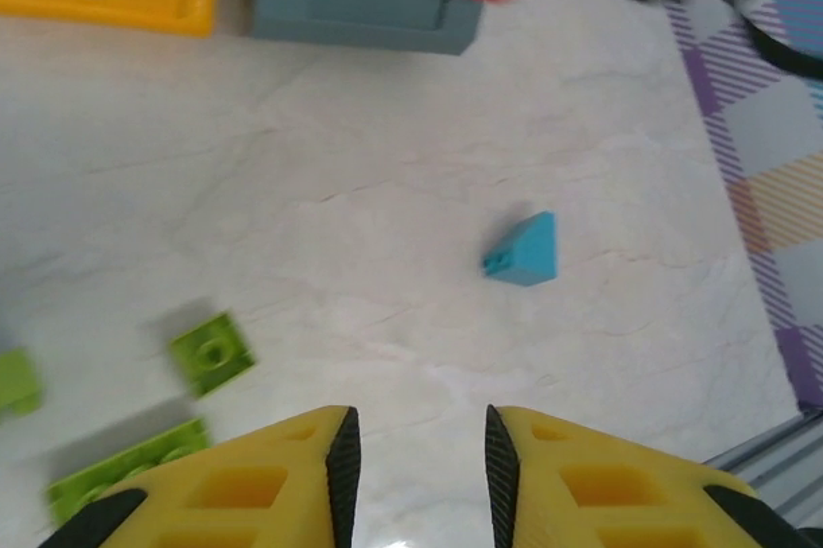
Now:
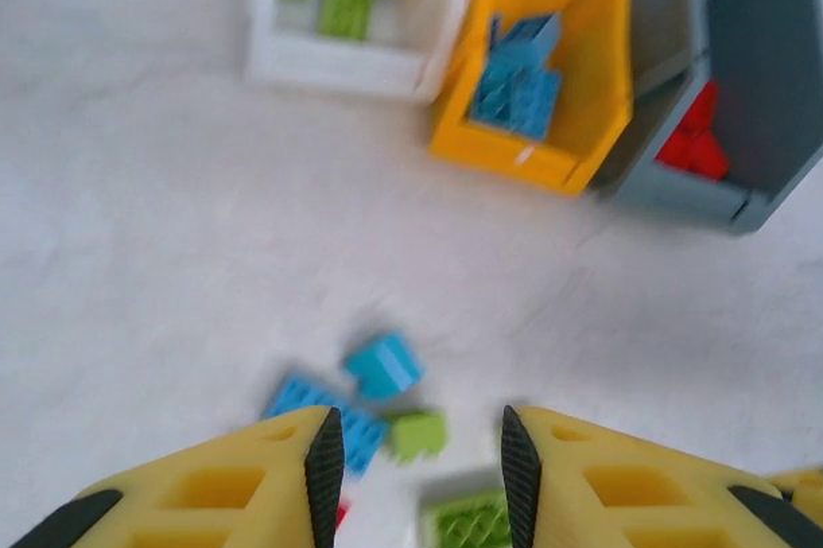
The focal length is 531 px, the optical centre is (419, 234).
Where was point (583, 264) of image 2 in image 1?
[268, 125]
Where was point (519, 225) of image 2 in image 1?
[154, 92]
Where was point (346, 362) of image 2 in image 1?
out of view
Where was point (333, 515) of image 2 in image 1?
on the gripper
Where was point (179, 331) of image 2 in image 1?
out of view
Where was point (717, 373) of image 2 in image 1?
[484, 216]
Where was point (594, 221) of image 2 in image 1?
[275, 71]
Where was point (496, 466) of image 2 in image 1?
[179, 401]
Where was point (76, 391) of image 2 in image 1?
out of view
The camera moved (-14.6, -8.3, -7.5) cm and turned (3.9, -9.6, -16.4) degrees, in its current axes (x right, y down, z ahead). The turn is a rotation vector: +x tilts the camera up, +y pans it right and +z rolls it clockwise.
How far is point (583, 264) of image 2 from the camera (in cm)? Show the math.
Match in image 1: (268, 125)
Lens distortion: small
Corrected for the turn = (268, 125) rotated by (-3.9, 9.6, 16.4) degrees = (391, 140)
Parallax in x = 391 - 583 = -192 px
Pixels from centre = 391 - 419 = -28 px
Depth = (focal length · move right - pixels from centre · move ahead) / parallax = (531 · (-14.6) - (-28) · (-7.5)) / (-192) = (-7752.6 - 210) / (-192) = -7962.6 / (-192) = 41.5 cm
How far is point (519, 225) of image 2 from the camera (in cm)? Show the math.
Match in image 1: (154, 92)
Lens distortion: small
Corrected for the turn = (154, 92) rotated by (-3.9, 9.6, 16.4) degrees = (301, 85)
Parallax in x = 301 - 519 = -218 px
Pixels from centre = 301 - 419 = -118 px
Depth = (focal length · move right - pixels from centre · move ahead) / parallax = (531 · (-14.6) - (-118) · (-7.5)) / (-218) = (-7752.6 - 885) / (-218) = -8637.6 / (-218) = 39.6 cm
